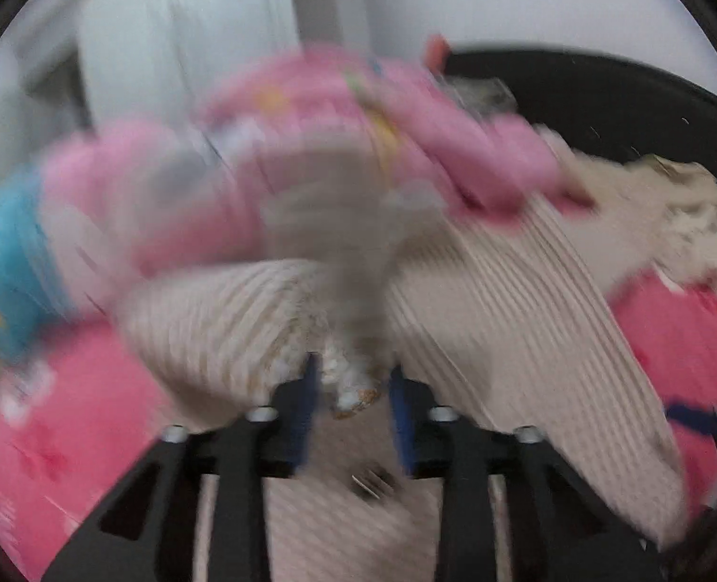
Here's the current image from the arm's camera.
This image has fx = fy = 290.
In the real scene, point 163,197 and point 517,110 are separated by 44.5 in, point to point.
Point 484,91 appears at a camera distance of 32.5 in.
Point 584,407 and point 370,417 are 7.1 in apart.
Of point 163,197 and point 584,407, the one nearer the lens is point 584,407.
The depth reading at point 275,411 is 3.3 in.
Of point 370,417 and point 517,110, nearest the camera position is point 370,417.
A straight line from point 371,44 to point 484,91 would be 75.0 in long.
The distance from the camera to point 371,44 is 76.4 in.
